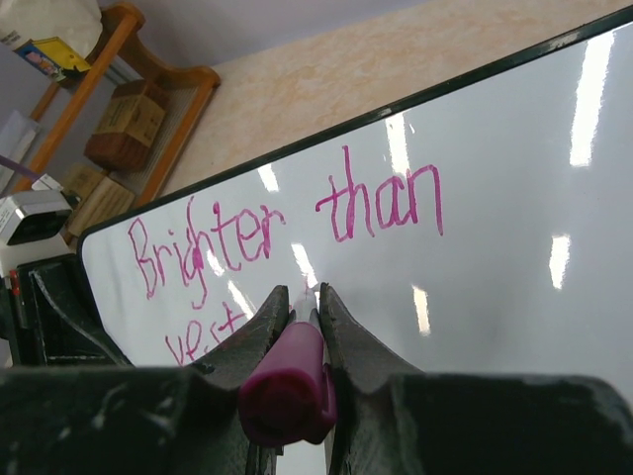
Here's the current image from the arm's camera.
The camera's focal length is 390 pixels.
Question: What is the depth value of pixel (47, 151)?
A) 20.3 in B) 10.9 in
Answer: A) 20.3 in

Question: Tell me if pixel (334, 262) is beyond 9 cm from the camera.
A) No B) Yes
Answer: B) Yes

